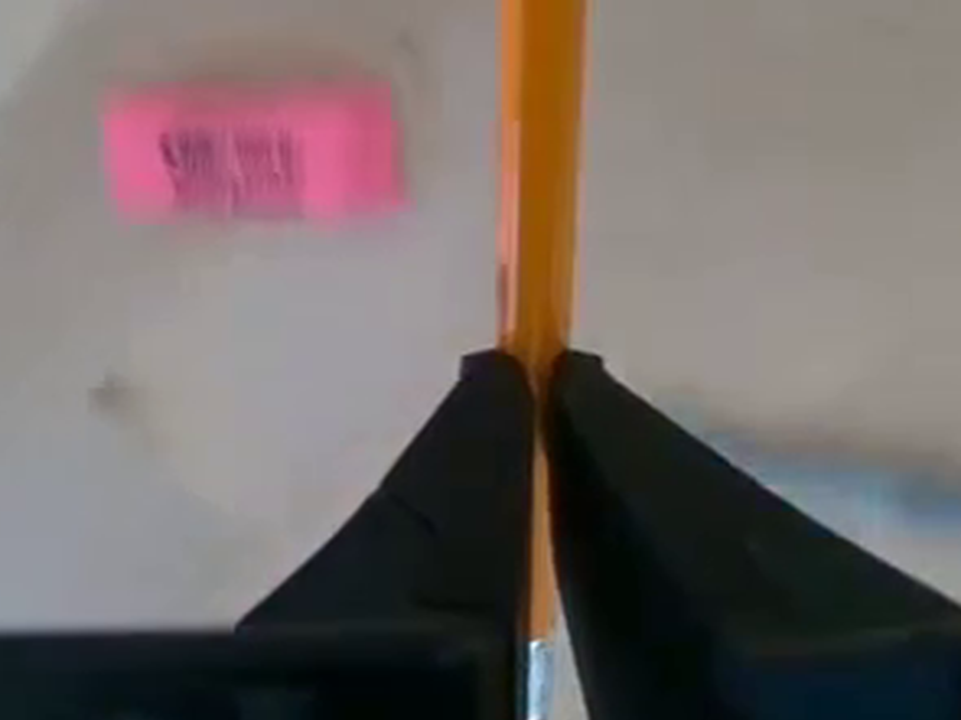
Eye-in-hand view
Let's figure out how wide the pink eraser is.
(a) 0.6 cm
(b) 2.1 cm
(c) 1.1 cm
b

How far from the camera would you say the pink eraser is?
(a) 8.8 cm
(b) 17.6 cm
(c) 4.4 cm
b

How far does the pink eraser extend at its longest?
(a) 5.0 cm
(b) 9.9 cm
a

